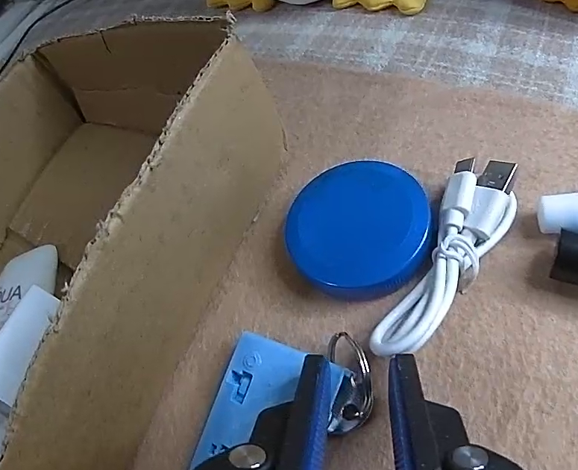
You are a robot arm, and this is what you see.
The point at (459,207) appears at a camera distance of 5 inches.
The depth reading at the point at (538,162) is 6 inches.
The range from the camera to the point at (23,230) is 9 inches.
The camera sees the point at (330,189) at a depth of 6 inches.
